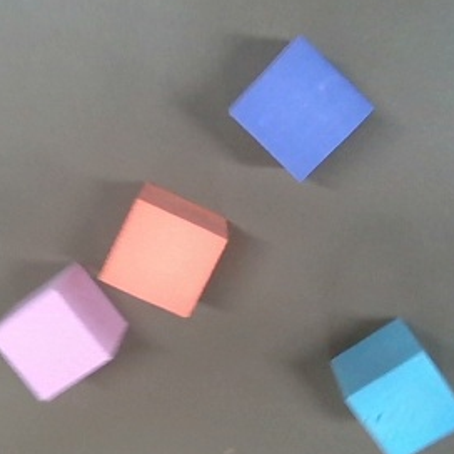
If the purple block at (62, 332) and the purple cube at (299, 109) exchange spots in this image, where does the purple cube at (299, 109) sit relative to the purple block at (62, 332), left or right?
Answer: left
After rotating the photo 90 degrees counterclockwise, is the purple block at (62, 332) lower or higher than the orange block at (166, 251)?
Answer: lower
One person says the light blue block at (396, 391) is left of the purple cube at (299, 109) in the camera view; another says right. Which word did the correct person use: left or right?
Answer: right
If the image were flipped top-to-bottom, would the orange block at (166, 251) lie to the left or right of the light blue block at (396, 391)?
Answer: left
